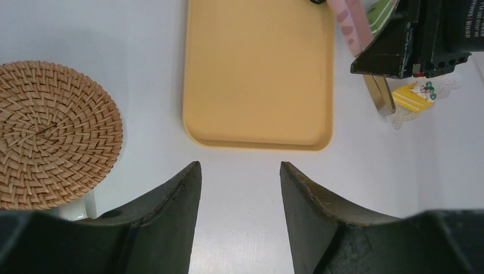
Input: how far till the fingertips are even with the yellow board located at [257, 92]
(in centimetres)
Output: 17.5 centimetres.
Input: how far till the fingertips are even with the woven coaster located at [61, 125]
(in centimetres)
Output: 3.0 centimetres.
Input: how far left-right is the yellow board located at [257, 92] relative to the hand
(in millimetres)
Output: Right: 22 millimetres.
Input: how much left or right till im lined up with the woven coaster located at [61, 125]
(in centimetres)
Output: Left: 12.1 centimetres.
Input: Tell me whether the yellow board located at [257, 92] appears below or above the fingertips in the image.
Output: Above.
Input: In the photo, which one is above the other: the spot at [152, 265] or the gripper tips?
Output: The gripper tips.
